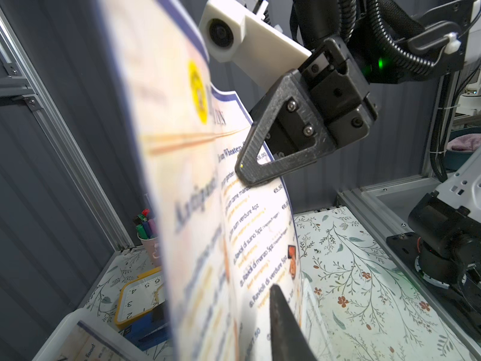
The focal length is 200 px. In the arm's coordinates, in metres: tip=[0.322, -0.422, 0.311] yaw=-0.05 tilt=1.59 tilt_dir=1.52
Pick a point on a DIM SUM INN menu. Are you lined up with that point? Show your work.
DIM SUM INN menu: at (230, 235)
Going straight down, the gripper lands at: (250, 294)
Error right in the image ≈ -0.006 m
Error up in the image ≈ 0.018 m
Image right, in the arm's axes = (cos(yaw), sin(yaw)) = (cos(-0.05), sin(-0.05)) = (0.999, -0.050)
Image up, in the arm's axes = (-sin(yaw), cos(yaw)) = (0.050, 0.999)
Move = error right × image right + error up × image up = -0.006 × (0.999, -0.050) + 0.018 × (0.050, 0.999) = (-0.005, 0.018) m
Goal = tip + move = (0.322, -0.422) + (-0.005, 0.018) = (0.317, -0.404) m
Distance to move = √((-0.005)² + 0.018²) = 0.019 m
Lined up (within 0.02 m)? 0.019 < 0.02, so yes
